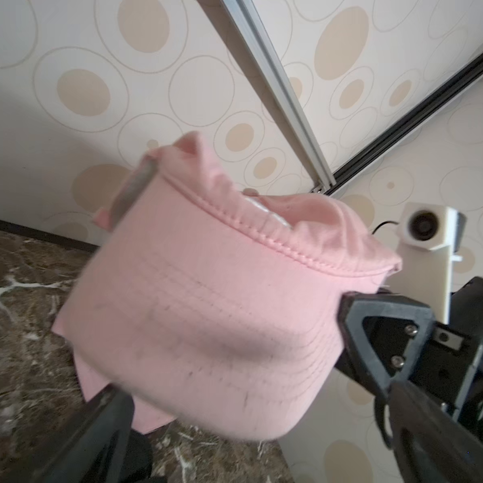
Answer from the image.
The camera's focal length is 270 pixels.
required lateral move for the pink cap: Left
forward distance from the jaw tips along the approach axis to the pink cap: 1.8 cm
